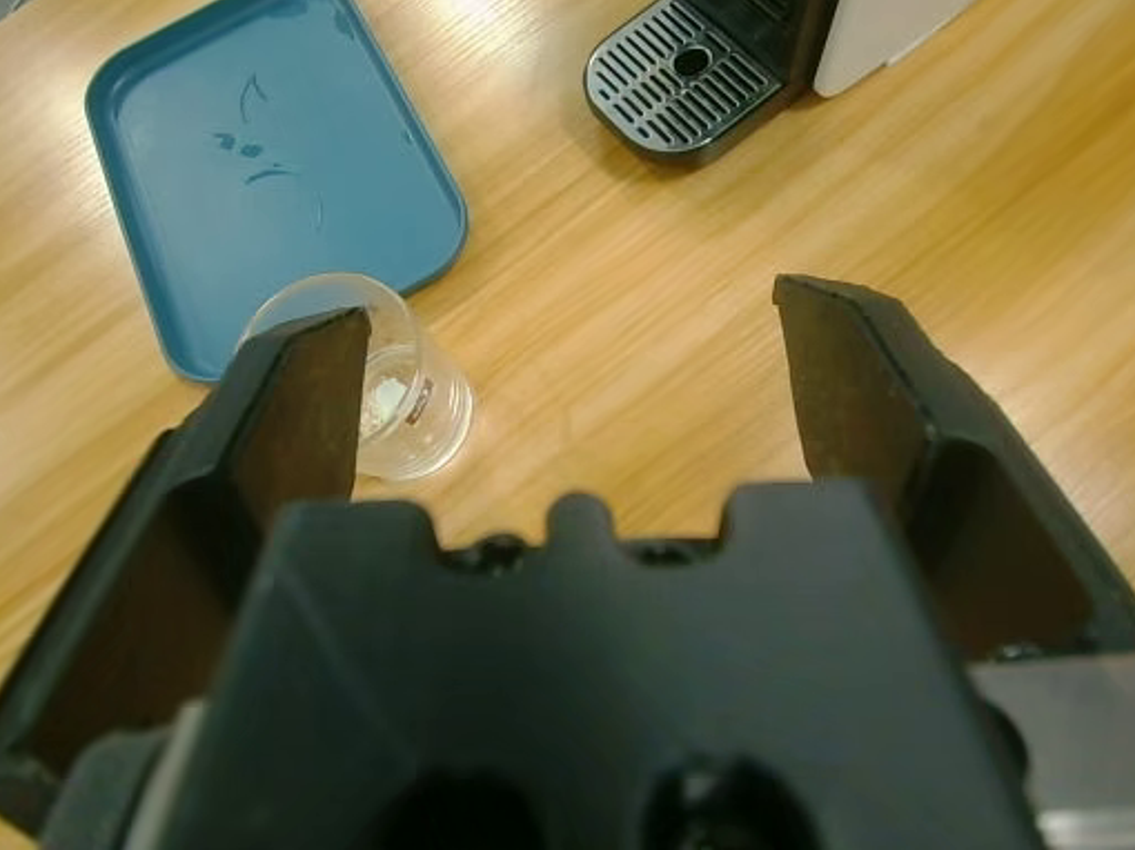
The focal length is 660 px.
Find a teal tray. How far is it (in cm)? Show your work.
Position in the image: (270, 150)
Endpoints: (122, 232), (407, 101)
Size in the image = √((407 - 122)² + (232 - 101)²) = 314 px
Physical size ≈ 17.2 cm
Depth = focal length × physical size / size in the image = 660 × 17.2 / 314 = 36.2 cm
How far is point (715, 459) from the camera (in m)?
0.295
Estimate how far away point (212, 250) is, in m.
0.360
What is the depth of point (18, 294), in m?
0.367
